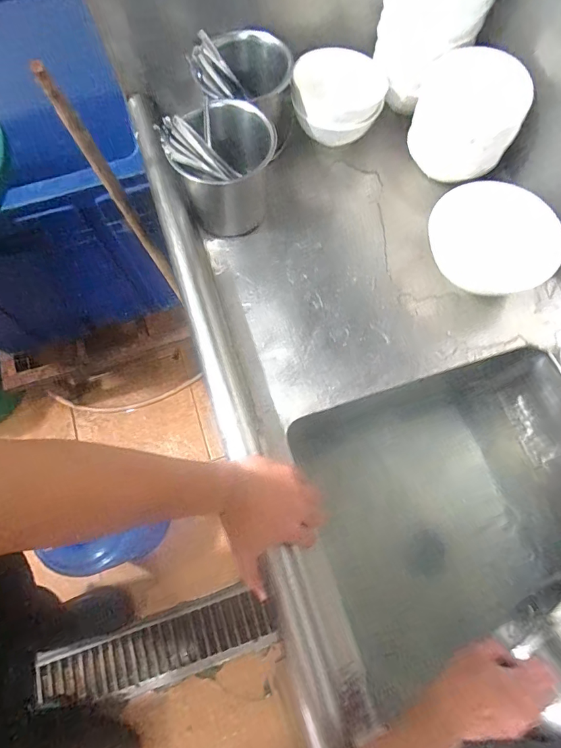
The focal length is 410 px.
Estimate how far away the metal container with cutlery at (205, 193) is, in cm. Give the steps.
Edges: (224, 100), (224, 239)
Physical size ≈ 20.9 cm
Size in the image = 239 - 100 = 139 px
Depth = focal length * physical size / size in the image = 410 * 20.9 / 139 = 61.6 cm
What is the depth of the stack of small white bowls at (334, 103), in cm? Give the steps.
Edges: (339, 47), (339, 147)
Physical size ≈ 16.8 cm
Size in the image = 147 - 47 = 100 px
Depth = focal length * physical size / size in the image = 410 * 16.8 / 100 = 68.9 cm
